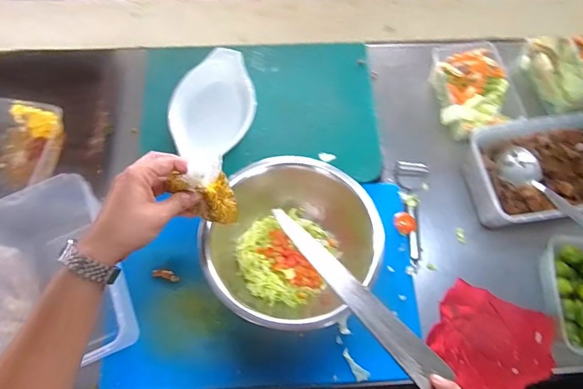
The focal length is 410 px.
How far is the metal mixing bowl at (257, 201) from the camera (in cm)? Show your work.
Opposite edges: (198, 242), (385, 242)
Physical size ≈ 26.1 cm
Size in the image = 385 - 198 = 187 px
Depth = focal length · physical size / size in the image = 410 · 26.1 / 187 = 57.2 cm
